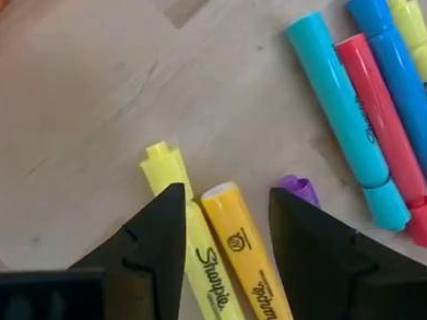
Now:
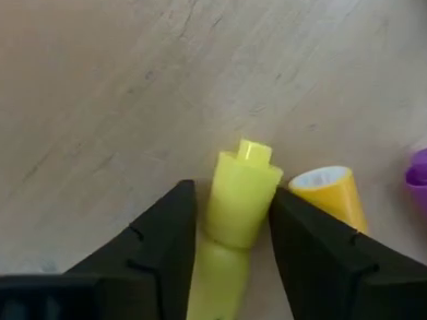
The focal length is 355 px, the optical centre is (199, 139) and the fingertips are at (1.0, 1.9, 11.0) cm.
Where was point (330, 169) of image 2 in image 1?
[224, 185]
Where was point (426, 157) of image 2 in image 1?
[287, 180]
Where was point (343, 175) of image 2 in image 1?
[233, 189]
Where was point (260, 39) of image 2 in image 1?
[190, 98]
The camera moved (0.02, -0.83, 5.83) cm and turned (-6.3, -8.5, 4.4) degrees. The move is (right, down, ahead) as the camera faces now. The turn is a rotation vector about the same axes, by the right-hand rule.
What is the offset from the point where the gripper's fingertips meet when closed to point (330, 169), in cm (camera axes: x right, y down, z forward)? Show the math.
In image 1: (224, 185)
Lens distortion: small
Corrected for the turn = (224, 185) rotated by (6.3, 8.5, -4.4) degrees = (280, 142)
Shift in x = 280 - 330 = -50 px
Pixels from centre = 280 - 199 = 81 px
Depth = (focal length * move right - pixels from centre * move ahead) / shift = (355 * 0.02 - 81 * 5.83) / (-50) = (7.1 - 472.23) / (-50) = -465.13 / (-50) = 9.3 cm
Right of the camera = (x - centre x) * depth / focal length = (330 - 199) * 9.3 / 355 = 3.4 cm
Down from the camera = (y - centre y) * depth / focal length = (169 - 139) * 9.3 / 355 = 0.8 cm
From the fingertips = (right, down, depth) - fingertips = (3.4, 0.8, 9.3) - (1.0, 1.9, 11.0) = (2.4, -1.1, -1.7) cm
Between the fingers? maybe
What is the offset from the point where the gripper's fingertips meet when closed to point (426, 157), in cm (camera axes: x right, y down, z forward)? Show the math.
In image 1: (287, 180)
Lens distortion: small
Corrected for the turn = (287, 180) rotated by (6.3, 8.5, -4.4) degrees = (346, 133)
Shift in x = 346 - 426 = -80 px
Pixels from centre = 346 - 199 = 147 px
Depth = (focal length * move right - pixels from centre * move ahead) / shift = (355 * 0.02 - 147 * 5.83) / (-80) = (7.1 - 857.01) / (-80) = -849.91 / (-80) = 10.6 cm
Right of the camera = (x - centre x) * depth / focal length = (426 - 199) * 10.6 / 355 = 6.8 cm
Down from the camera = (y - centre y) * depth / focal length = (157 - 139) * 10.6 / 355 = 0.5 cm
From the fingertips = (right, down, depth) - fingertips = (6.8, 0.5, 10.6) - (1.0, 1.9, 11.0) = (5.8, -1.4, -0.4) cm
Between the fingers? no
